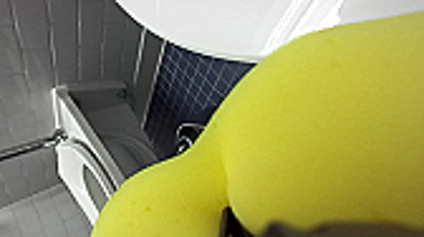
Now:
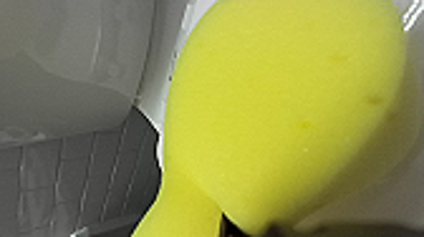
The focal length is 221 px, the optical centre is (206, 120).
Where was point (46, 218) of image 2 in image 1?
[18, 64]
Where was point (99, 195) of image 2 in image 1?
[70, 50]
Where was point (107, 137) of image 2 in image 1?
out of view
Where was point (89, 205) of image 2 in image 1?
[61, 60]
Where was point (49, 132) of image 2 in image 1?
out of view
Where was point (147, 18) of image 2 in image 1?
out of view
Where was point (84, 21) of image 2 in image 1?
out of view
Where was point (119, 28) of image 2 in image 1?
out of view
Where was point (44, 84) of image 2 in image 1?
out of view
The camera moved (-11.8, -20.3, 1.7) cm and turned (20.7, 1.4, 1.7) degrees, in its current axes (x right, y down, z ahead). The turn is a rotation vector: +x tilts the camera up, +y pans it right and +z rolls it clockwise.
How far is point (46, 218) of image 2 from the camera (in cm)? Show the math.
Same point in image 1: (18, 64)
Lens distortion: small
Corrected for the turn = (18, 64) rotated by (-20.7, -1.4, -1.7) degrees = (12, 150)
Shift in y = 150 - 218 = -68 px
Pixels from centre = 150 - 120 = 30 px
Depth = (focal length * move down - pixels from centre * move ahead) / shift = (221 * (-20.3) - 30 * 1.7) / (-68) = (-4486.3 - 51) / (-68) = -4537.3 / (-68) = 66.7 cm
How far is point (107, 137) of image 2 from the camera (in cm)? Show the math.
Same point in image 1: out of view, so can't triangulate
Estimated depth: about 65.7 cm
